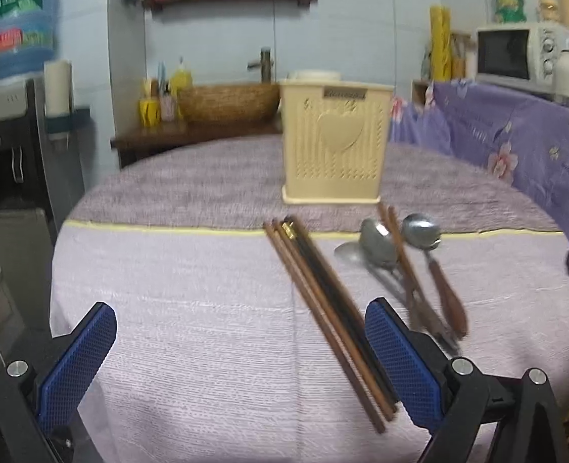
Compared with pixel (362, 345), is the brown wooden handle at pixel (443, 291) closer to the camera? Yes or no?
no

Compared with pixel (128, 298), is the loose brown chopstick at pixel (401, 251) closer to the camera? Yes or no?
no

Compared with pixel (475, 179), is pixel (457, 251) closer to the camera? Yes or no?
yes

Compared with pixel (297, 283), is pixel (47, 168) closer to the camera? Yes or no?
no

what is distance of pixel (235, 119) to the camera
~0.948 m

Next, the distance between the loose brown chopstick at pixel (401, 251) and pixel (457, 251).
~0.080 m

